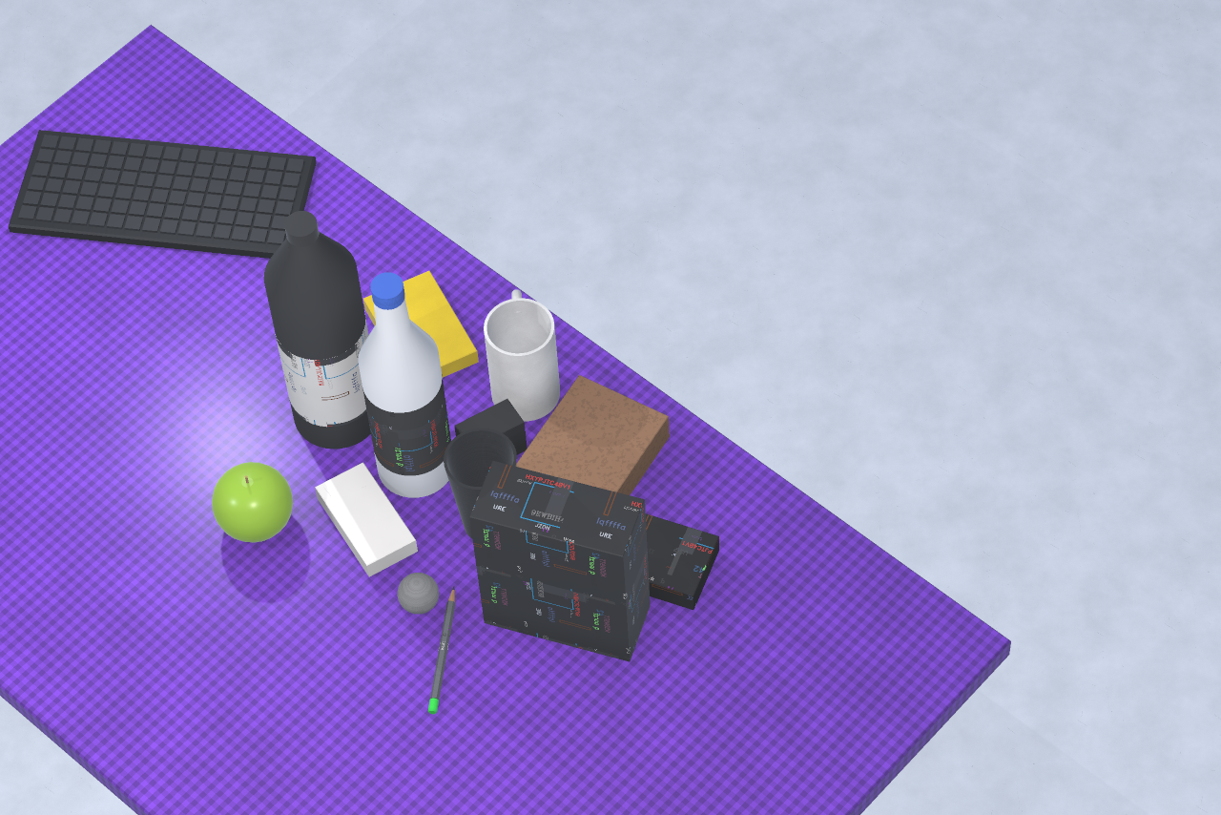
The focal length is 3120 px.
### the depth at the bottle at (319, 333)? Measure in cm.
293 cm.

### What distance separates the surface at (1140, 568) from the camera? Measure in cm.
368 cm.

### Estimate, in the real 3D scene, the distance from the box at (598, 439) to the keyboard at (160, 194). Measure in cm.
57 cm.

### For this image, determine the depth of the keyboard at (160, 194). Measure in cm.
326 cm.

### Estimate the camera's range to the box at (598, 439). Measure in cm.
304 cm.

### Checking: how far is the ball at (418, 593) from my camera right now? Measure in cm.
295 cm.

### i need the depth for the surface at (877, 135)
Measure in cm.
406 cm.

